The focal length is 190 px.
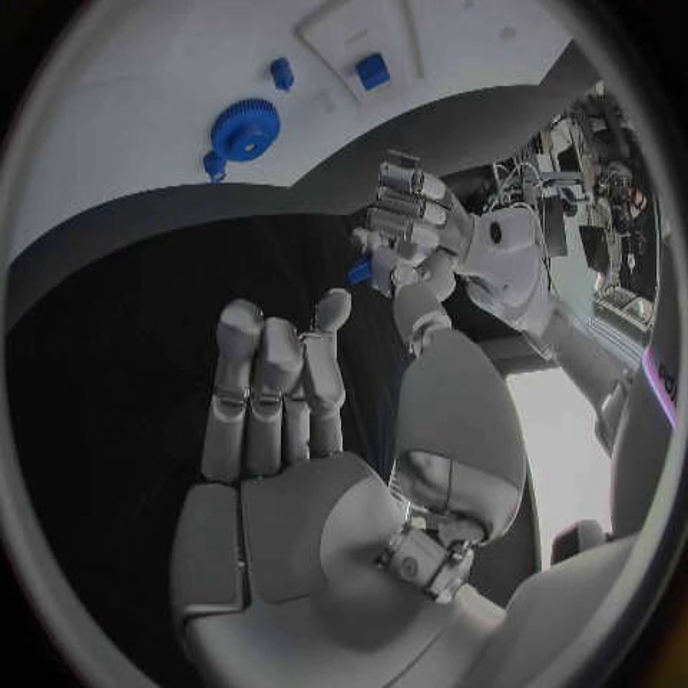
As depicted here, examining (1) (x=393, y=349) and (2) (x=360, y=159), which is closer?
(2) (x=360, y=159)

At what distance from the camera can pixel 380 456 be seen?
1.542 metres

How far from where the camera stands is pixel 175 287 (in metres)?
0.457

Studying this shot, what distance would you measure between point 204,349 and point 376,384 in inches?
50.61

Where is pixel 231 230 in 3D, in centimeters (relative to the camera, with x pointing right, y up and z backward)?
(-40.3, 34.4, -62.0)

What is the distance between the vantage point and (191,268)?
0.499 m

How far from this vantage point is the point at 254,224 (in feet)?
2.315

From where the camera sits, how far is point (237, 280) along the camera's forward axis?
0.644 metres

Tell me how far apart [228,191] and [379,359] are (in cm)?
152.5

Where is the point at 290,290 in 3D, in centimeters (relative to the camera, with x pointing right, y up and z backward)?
(-22.1, 19.7, -86.2)

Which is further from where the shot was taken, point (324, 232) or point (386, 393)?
point (386, 393)

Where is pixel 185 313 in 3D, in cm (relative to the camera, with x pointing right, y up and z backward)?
(-47.1, 7.6, -48.7)

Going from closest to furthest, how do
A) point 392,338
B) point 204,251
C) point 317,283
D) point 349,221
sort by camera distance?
point 204,251 → point 317,283 → point 349,221 → point 392,338

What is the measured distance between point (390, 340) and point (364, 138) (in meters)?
1.756

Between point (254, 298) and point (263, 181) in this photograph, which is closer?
point (263, 181)

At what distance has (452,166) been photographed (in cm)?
42.0

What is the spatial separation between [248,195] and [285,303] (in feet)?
1.942

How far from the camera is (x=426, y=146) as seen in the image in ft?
0.926

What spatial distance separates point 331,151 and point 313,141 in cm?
5.0

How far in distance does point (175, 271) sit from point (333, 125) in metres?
0.570

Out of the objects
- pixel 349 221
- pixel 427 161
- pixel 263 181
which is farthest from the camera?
pixel 349 221

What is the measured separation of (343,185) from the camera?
0.385m

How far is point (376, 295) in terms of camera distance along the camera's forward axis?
1.673 metres
